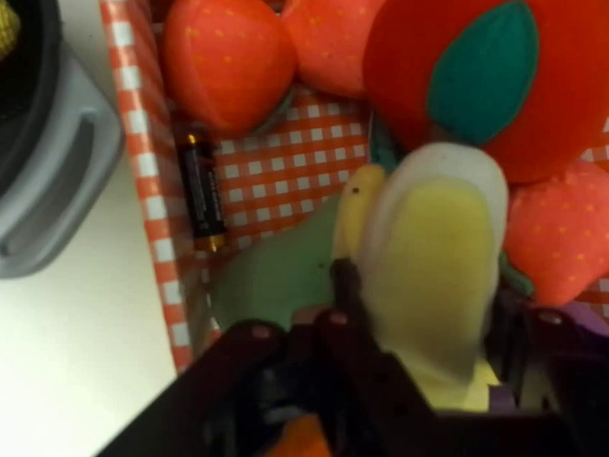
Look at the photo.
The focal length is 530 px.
Query: What's the depth to the large round red plush toy @ <562, 86> (centimetres)? A rough figure will do. Number only.
Result: 15
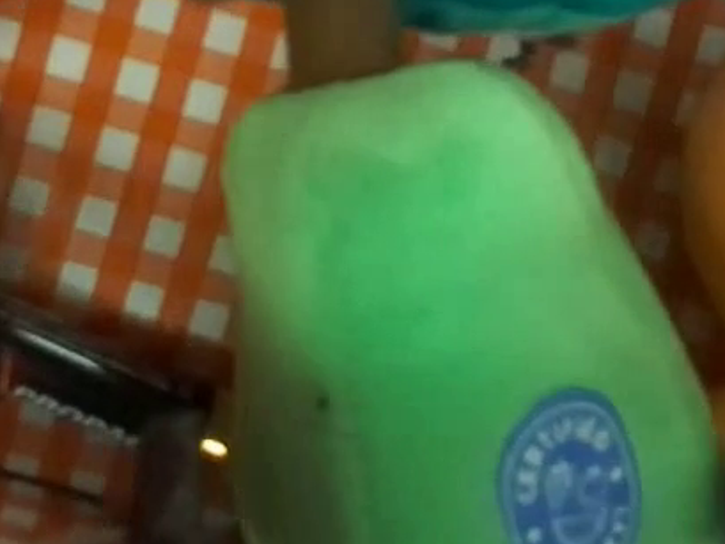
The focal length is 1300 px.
Query: What's the depth to the pear @ <440, 291> (centimetres)? A rough figure will do. Number only.
Result: 15
